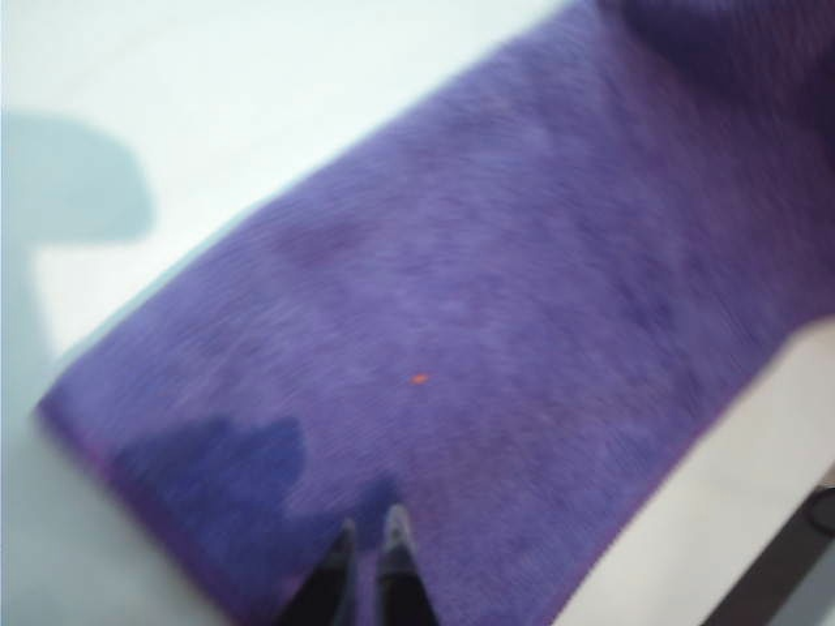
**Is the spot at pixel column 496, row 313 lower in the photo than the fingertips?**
No.

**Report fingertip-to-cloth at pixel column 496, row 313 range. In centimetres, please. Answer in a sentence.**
I estimate 9.4 cm.

